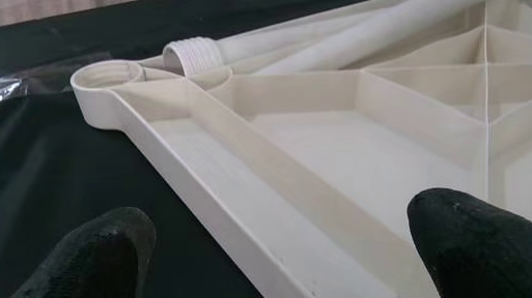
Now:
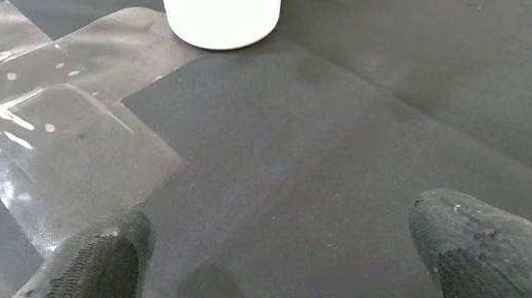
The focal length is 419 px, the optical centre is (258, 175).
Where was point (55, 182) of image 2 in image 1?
out of view
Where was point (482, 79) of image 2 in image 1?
out of view
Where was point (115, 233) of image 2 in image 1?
on the gripper
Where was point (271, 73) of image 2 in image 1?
out of view
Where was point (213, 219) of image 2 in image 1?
out of view
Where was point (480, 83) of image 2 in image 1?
out of view
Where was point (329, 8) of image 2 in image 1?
out of view
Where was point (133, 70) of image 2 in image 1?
out of view
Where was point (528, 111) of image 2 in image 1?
out of view
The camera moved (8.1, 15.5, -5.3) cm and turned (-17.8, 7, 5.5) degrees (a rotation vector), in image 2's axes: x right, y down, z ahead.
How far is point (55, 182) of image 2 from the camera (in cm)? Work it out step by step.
Match in image 1: out of view, so can't triangulate
Estimated depth ≈ 14.4 cm
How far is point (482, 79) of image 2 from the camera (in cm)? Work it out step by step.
Match in image 1: out of view, so can't triangulate
Estimated depth ≈ 17.8 cm
